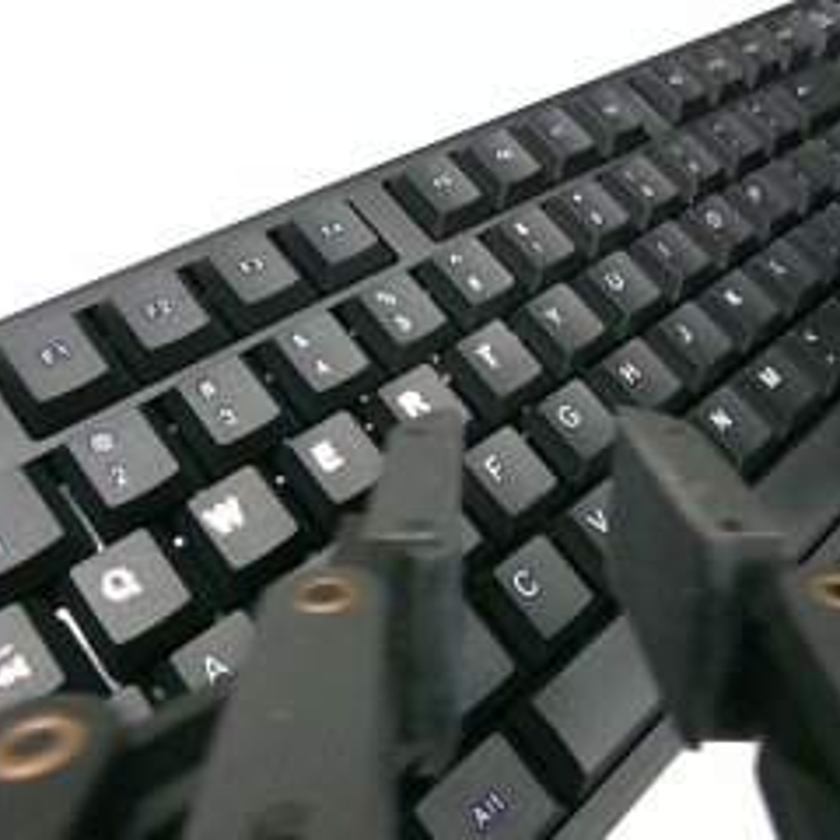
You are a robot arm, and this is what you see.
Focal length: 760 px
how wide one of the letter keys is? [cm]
1.6 cm.
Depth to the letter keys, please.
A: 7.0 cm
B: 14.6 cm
B
